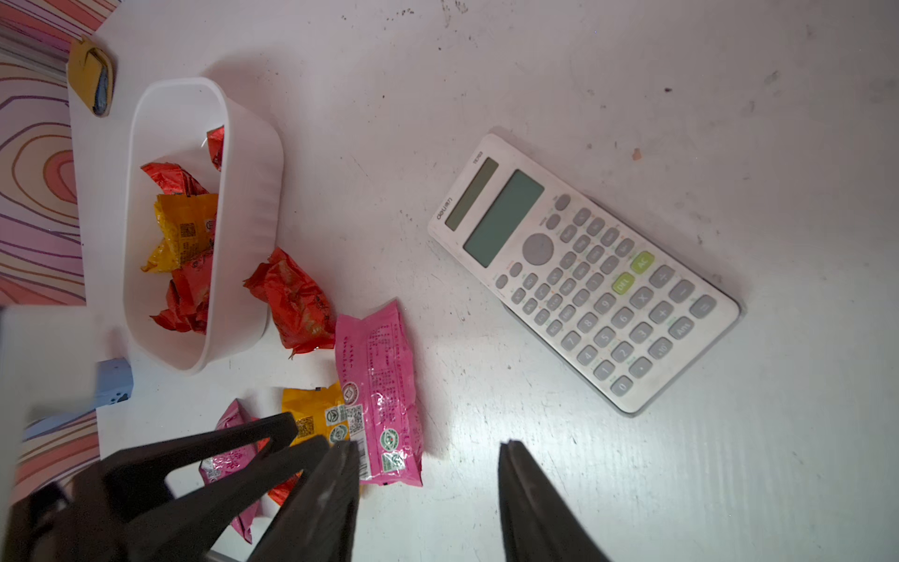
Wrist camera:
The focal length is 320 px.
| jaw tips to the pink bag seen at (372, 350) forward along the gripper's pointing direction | 12.7 cm |
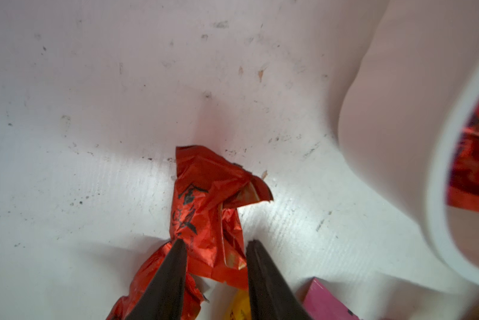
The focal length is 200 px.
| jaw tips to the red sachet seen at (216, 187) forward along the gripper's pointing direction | 2.5 cm |
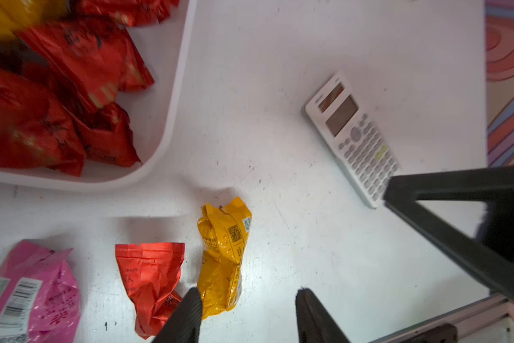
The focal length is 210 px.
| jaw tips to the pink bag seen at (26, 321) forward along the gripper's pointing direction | 2.5 cm |
